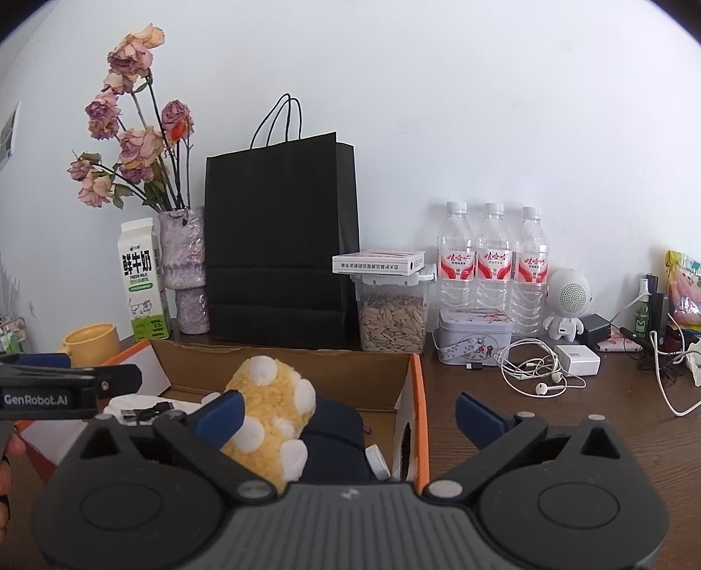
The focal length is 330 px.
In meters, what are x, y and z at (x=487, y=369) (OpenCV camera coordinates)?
(0.188, 0.073, 0.418)

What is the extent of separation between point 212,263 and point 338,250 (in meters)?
0.23

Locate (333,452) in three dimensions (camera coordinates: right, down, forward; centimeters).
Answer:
(-1.3, 9.7, 22.1)

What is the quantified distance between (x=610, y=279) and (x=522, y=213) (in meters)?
0.22

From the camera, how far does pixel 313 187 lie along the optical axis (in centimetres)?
44.3

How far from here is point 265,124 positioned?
1.741 ft

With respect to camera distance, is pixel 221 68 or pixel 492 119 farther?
pixel 221 68

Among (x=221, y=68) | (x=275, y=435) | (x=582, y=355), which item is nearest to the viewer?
(x=275, y=435)

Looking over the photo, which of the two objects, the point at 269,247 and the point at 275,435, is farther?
the point at 269,247

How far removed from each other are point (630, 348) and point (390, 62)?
26.04 inches

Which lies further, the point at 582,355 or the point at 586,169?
the point at 586,169

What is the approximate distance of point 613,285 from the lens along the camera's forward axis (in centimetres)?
46.0

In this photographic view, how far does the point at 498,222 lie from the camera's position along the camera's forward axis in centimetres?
47.0

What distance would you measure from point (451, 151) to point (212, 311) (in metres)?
0.50

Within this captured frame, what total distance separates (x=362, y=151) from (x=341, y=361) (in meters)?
0.38

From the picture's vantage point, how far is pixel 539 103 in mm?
406

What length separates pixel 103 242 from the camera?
0.73 meters

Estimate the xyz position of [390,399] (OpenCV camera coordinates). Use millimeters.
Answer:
(40, 86, 329)

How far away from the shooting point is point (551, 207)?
0.46 metres

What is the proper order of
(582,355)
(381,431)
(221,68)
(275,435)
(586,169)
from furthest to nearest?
(221,68), (586,169), (582,355), (381,431), (275,435)

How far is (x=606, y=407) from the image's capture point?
29.6cm

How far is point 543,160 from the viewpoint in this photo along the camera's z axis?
1.438ft

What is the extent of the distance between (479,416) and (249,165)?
50.5 centimetres
